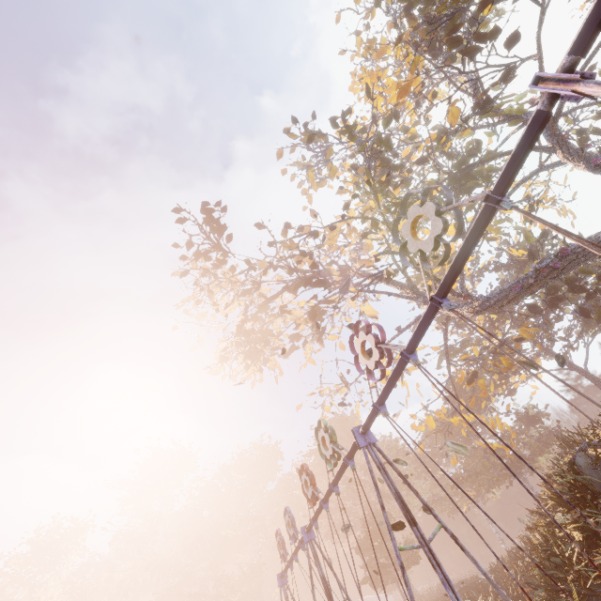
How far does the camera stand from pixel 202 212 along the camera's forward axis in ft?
63.4

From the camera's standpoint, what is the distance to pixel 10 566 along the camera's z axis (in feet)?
144

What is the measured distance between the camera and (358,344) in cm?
596

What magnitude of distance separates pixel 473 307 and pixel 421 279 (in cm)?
3011

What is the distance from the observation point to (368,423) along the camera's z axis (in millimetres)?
5922

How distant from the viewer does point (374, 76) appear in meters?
20.9

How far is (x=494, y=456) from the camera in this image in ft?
113

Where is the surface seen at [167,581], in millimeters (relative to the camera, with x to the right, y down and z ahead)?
(-21778, 46095, 49250)

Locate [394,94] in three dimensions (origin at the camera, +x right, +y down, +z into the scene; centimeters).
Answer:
(677, -1479, 2156)

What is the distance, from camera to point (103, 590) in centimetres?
4738

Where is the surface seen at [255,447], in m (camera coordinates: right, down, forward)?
(-10.23, 33.71, 68.94)

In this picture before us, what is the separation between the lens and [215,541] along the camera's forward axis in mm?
50156

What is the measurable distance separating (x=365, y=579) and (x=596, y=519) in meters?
33.2

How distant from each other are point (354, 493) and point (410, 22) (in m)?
54.6

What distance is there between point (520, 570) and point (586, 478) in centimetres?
1338

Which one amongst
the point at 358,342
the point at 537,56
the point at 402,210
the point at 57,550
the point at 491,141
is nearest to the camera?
the point at 402,210

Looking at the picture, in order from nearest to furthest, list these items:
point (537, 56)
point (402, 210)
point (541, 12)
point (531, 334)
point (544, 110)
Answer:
point (544, 110), point (402, 210), point (541, 12), point (537, 56), point (531, 334)

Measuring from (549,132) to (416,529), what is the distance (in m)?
20.5

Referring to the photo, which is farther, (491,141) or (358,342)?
(491,141)

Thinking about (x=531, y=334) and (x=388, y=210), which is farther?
(x=531, y=334)

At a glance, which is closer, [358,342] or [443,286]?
[443,286]

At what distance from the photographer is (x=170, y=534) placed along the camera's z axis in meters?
56.3

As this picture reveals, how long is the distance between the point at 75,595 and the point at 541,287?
68.0 m
